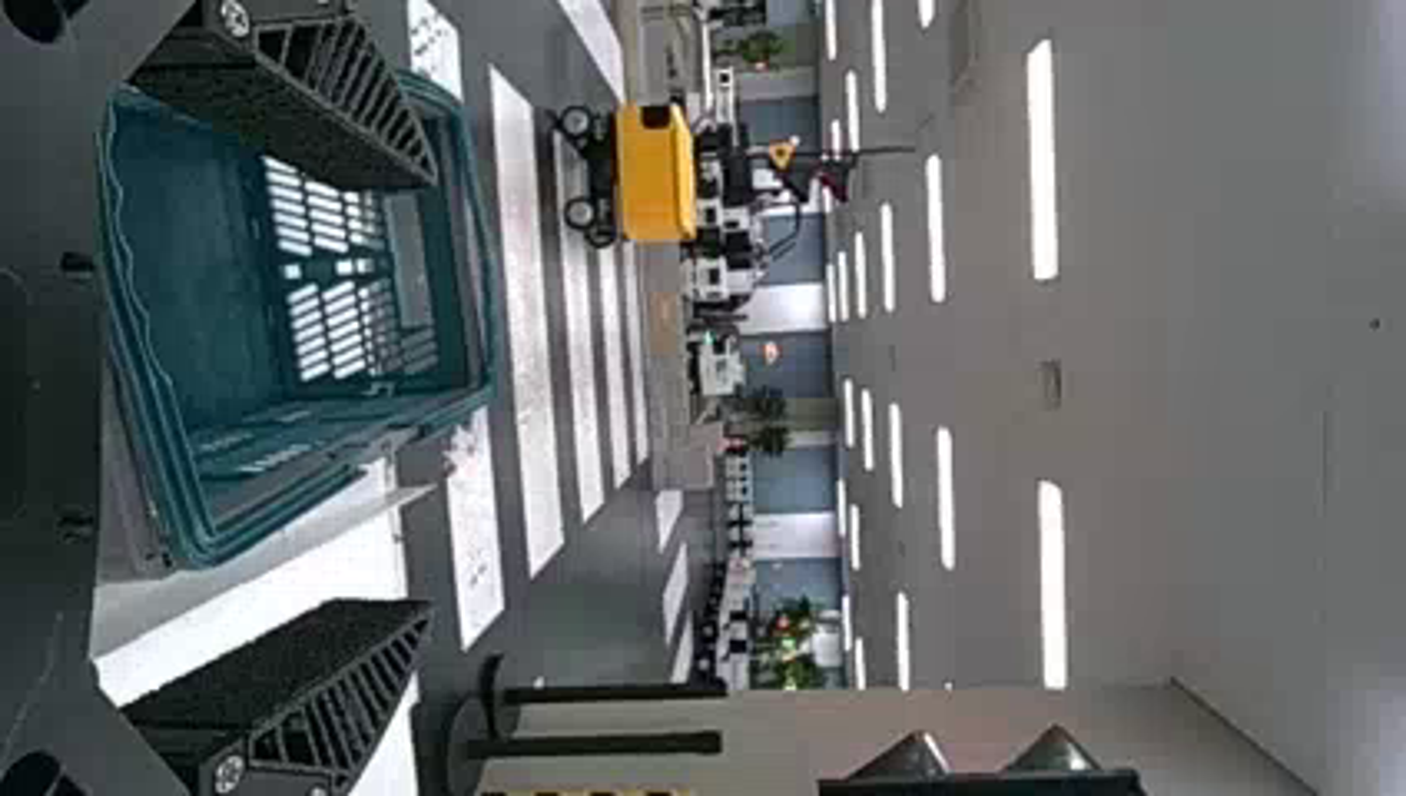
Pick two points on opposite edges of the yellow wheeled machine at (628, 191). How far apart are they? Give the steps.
Physical size ≈ 73.9 cm
Edges: (622, 106), (632, 239)
Size in pixels = √((632 − 622)² + (239 − 106)²) = 133 px
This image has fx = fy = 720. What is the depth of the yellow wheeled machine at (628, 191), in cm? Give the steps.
Depth = focal length × physical size ÷ size in pixels = 720 × 73.9 ÷ 133 = 400.1 cm
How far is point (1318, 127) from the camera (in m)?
2.04
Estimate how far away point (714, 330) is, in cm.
975.1
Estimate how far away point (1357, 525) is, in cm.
196.5
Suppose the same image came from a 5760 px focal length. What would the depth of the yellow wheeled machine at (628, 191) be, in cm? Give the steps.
Depth = focal length × physical size ÷ size in pixels = 5760 × 73.9 ÷ 133 = 3200.5 cm
